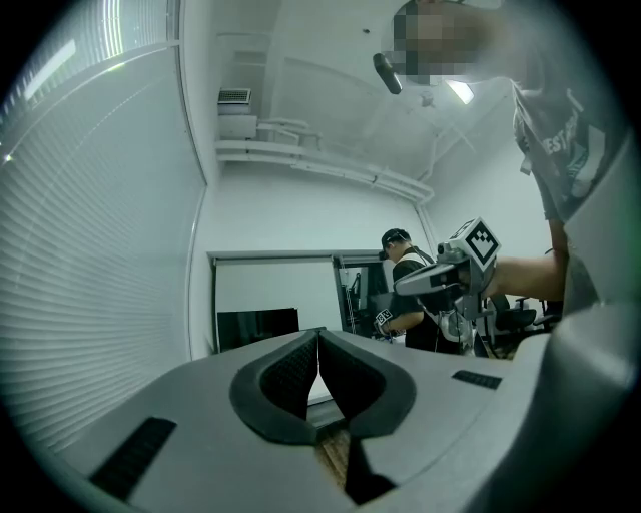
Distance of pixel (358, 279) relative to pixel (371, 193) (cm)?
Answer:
Roughly 145.6cm.
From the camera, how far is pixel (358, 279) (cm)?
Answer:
Roughly 192.7cm.
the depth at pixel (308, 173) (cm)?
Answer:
Roughly 202.7cm.
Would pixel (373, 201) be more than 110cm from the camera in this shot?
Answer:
Yes.
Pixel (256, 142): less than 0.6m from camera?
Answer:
No.
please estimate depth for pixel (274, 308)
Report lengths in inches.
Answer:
Roughly 54.3in.
